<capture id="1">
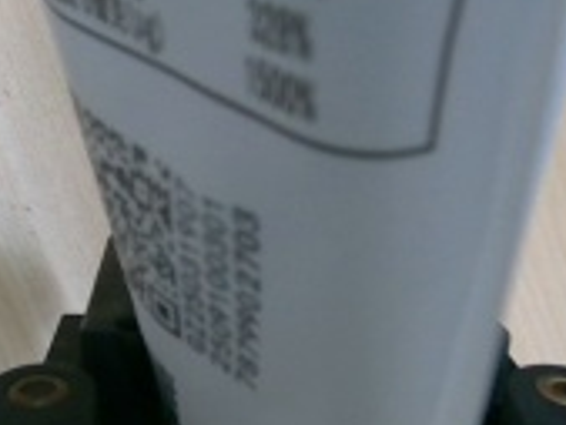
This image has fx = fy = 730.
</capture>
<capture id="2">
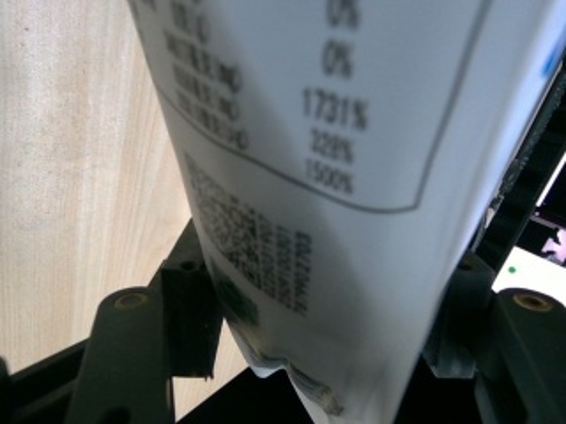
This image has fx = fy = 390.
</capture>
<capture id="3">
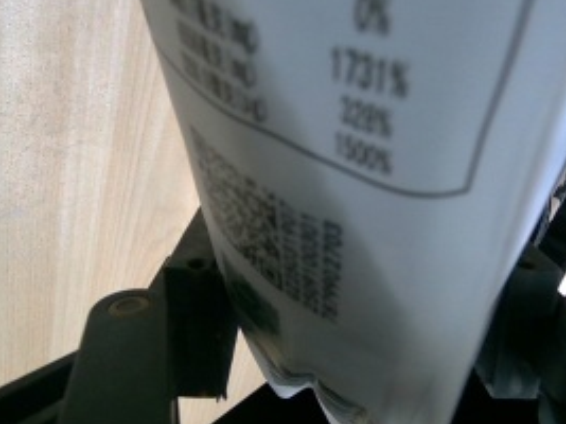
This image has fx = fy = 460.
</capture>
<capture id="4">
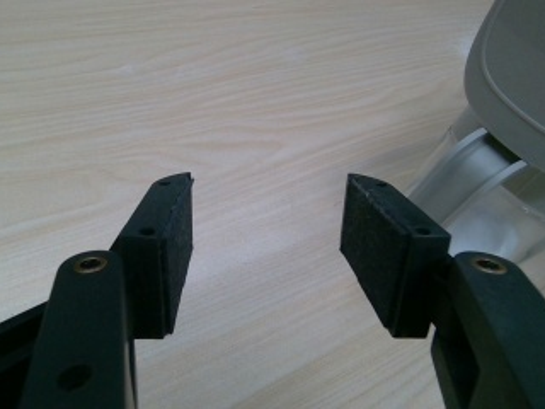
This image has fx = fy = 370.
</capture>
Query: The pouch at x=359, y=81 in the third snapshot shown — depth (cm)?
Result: 4.2
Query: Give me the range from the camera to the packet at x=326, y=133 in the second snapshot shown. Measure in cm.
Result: 4.4
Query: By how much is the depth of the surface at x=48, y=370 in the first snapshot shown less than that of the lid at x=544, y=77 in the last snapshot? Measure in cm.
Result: 5.9
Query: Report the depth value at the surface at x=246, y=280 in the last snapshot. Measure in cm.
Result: 19.3
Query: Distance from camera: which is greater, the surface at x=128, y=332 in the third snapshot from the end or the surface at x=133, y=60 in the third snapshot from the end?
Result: surface at x=133, y=60 in the third snapshot from the end
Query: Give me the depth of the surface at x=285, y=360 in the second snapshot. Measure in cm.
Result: 7.9
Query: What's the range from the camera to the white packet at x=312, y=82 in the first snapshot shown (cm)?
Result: 4.4
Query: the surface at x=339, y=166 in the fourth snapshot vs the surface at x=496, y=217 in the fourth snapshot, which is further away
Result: surface at x=339, y=166 in the fourth snapshot
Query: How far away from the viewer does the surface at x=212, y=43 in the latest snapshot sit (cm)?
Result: 32.6
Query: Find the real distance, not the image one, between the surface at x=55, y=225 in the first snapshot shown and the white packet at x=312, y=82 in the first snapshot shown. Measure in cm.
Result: 13.7
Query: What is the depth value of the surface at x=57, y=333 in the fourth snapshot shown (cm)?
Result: 5.4
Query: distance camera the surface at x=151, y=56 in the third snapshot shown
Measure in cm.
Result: 20.0
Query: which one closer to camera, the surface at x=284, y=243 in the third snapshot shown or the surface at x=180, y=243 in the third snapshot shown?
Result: surface at x=284, y=243 in the third snapshot shown
